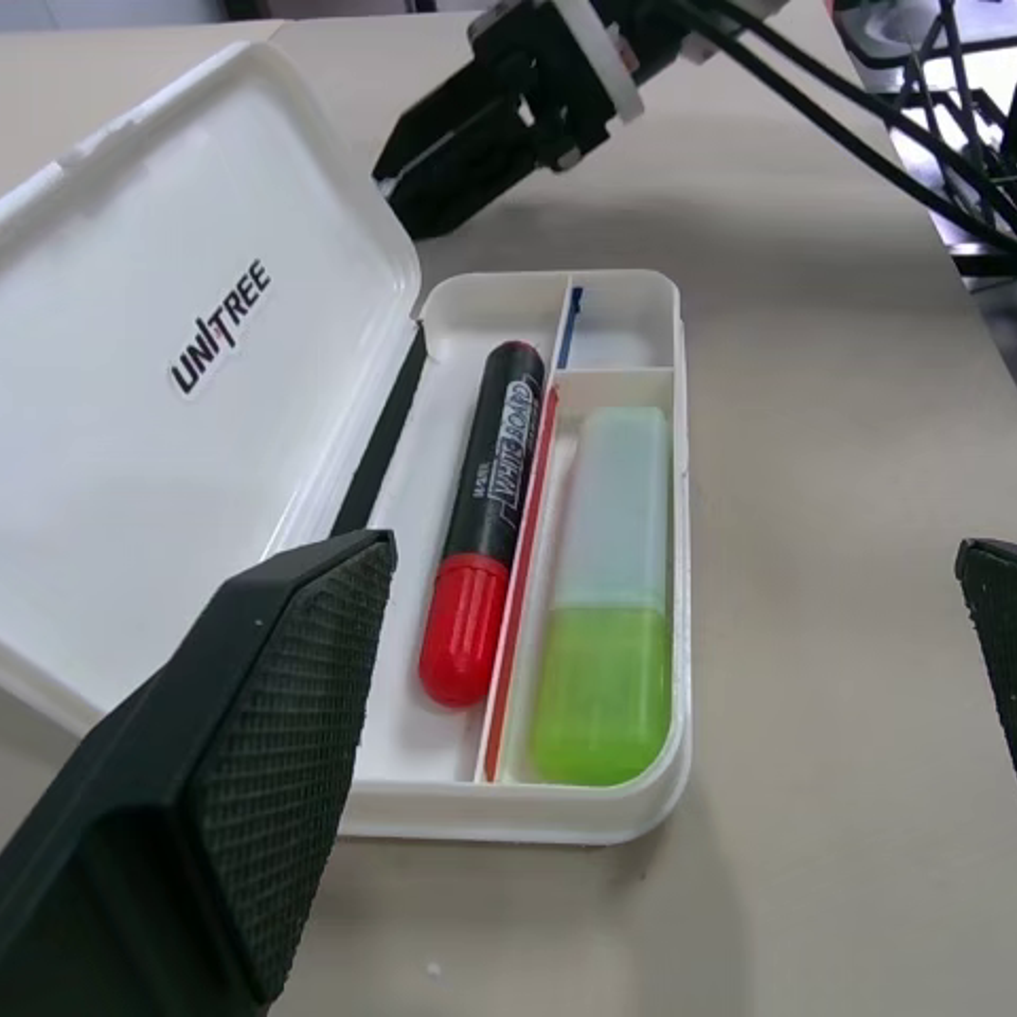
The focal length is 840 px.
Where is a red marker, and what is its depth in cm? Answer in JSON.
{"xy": [486, 520], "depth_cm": 18.8}
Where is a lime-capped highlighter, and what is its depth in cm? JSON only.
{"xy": [607, 623], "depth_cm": 16.4}
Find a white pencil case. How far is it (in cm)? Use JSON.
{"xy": [202, 405], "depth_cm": 16.7}
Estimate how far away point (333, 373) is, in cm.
21.1
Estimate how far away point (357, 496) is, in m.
0.201
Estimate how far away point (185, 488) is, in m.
0.158
